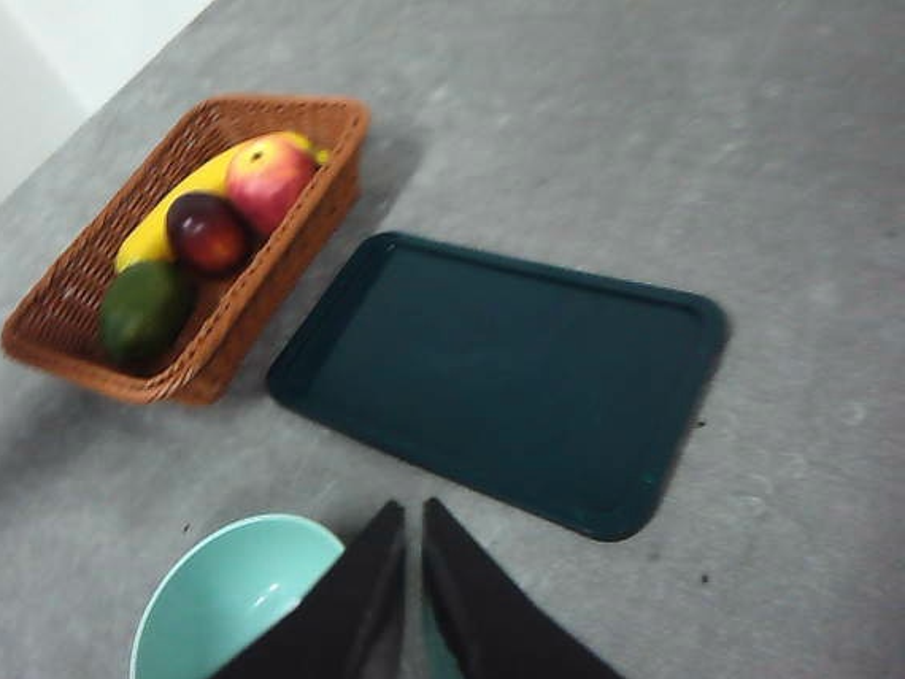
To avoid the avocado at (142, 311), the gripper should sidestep right.
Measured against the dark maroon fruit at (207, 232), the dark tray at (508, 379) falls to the right in the image.
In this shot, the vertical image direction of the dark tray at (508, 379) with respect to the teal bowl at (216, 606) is up.
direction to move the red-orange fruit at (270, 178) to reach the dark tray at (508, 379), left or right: right
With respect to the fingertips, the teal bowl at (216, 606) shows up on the left side of the frame.
